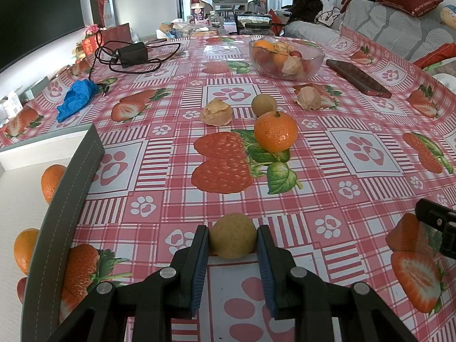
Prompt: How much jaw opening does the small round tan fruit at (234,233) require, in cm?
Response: 2.5 cm

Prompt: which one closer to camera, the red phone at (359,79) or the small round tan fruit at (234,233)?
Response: The small round tan fruit

